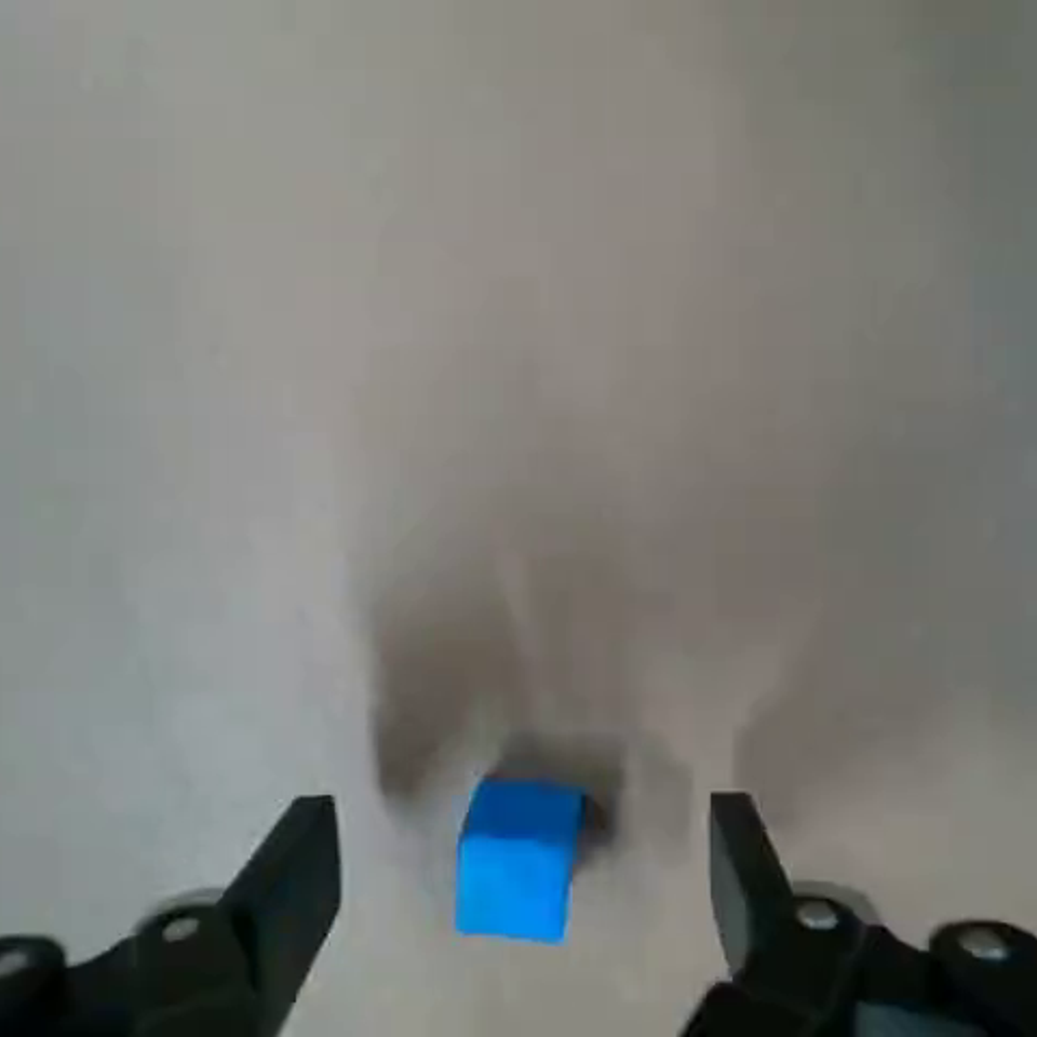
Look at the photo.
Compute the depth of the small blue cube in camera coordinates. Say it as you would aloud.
Fourteen centimetres

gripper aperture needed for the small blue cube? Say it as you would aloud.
Two centimetres

